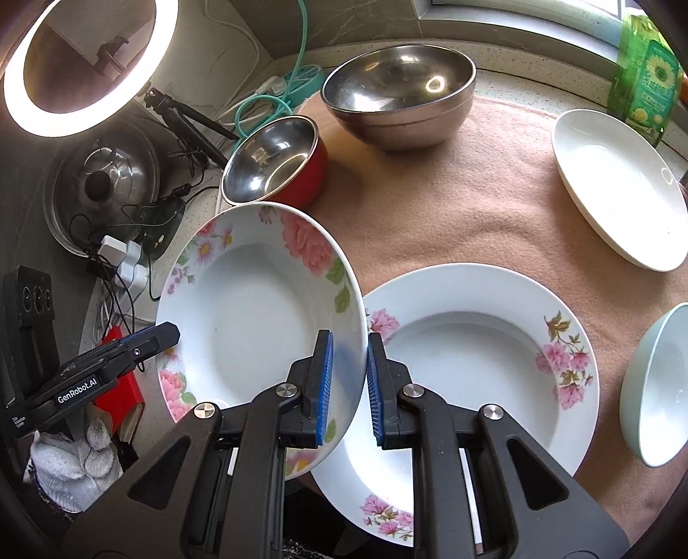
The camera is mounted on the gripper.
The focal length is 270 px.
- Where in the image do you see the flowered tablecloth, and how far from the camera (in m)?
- flowered tablecloth not visible
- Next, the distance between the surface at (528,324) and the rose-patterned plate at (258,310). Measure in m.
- 0.172 meters
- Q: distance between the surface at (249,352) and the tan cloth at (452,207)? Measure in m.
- 0.184 meters
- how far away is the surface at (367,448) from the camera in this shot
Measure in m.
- 0.146 meters
